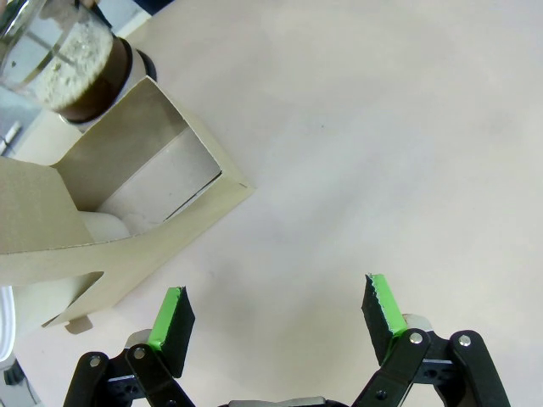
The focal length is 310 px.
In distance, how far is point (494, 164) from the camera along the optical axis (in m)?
0.218

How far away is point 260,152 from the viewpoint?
9.79 inches

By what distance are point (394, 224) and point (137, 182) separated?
224 millimetres

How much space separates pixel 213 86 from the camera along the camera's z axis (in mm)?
260

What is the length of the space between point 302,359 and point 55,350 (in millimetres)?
282

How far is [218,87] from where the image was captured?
0.259 meters

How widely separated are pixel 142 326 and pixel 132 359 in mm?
192

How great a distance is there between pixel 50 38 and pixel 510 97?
384mm

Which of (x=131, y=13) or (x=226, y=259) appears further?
(x=131, y=13)

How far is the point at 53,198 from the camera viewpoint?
14.7cm

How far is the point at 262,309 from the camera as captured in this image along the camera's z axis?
0.783 feet

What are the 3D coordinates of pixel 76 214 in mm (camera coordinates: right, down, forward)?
(-118, 4, 161)

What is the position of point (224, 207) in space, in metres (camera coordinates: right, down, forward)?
(-0.035, -0.001, 0.226)

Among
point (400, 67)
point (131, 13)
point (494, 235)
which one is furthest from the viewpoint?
point (131, 13)

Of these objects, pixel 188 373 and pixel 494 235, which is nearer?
pixel 494 235

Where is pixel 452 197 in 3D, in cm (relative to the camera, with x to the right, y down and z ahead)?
(14.9, -0.9, 22.3)

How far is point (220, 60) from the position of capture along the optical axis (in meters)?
0.261

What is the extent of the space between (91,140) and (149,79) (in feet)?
0.191

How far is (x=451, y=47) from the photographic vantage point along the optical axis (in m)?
0.230

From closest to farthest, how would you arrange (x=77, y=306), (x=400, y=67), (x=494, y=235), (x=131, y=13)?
(x=77, y=306)
(x=494, y=235)
(x=400, y=67)
(x=131, y=13)

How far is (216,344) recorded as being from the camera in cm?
24.2

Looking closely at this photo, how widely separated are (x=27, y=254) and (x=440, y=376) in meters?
0.165

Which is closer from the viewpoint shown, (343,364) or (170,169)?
(343,364)
